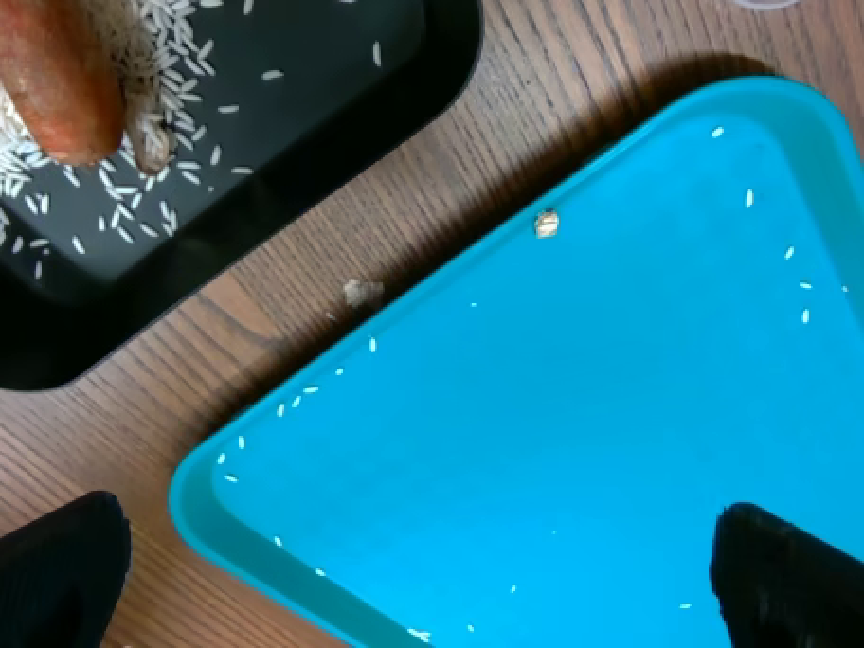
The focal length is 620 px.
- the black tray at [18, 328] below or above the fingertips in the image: above
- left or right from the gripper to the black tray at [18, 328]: left
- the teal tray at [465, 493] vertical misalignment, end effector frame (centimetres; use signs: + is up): -13
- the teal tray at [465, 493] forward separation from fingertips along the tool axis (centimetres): 15
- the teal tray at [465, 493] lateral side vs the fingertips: right
